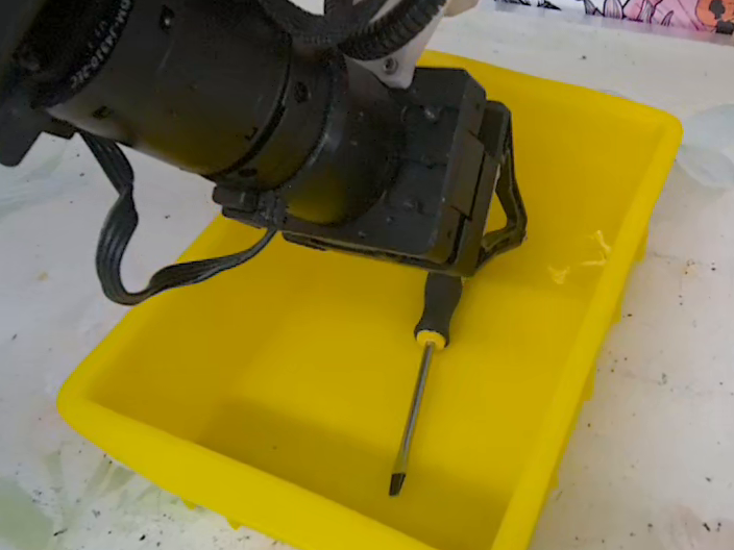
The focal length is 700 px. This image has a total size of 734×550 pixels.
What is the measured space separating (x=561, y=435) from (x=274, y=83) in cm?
14.0

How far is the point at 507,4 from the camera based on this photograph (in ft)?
1.935

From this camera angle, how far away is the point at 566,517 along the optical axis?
0.938 feet

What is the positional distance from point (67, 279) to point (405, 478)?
230mm

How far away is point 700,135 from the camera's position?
0.422m

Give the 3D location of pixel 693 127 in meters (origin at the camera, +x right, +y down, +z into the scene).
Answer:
(0.215, -0.091, 0.429)

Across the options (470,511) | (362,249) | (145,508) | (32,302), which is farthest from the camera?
(32,302)

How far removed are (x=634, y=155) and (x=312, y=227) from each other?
0.174 metres

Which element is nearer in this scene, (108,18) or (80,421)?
(108,18)

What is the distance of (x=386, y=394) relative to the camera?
1.122 feet

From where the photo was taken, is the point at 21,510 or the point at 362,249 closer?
the point at 362,249

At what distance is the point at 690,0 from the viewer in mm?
514

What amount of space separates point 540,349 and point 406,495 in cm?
9.5

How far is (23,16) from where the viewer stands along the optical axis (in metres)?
0.164

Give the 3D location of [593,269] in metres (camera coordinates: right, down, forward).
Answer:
(0.124, -0.002, 0.364)

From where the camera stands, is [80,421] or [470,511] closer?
[80,421]

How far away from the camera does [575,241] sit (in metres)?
0.379

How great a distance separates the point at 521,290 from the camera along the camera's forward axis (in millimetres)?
366

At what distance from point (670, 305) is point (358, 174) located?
195 mm

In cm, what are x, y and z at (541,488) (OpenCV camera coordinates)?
(5.9, 6.7, 22.3)

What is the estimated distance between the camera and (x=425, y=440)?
0.322 m

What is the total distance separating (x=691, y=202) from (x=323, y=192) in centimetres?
25.1

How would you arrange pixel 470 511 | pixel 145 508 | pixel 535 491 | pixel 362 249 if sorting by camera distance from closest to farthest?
pixel 535 491 → pixel 362 249 → pixel 470 511 → pixel 145 508
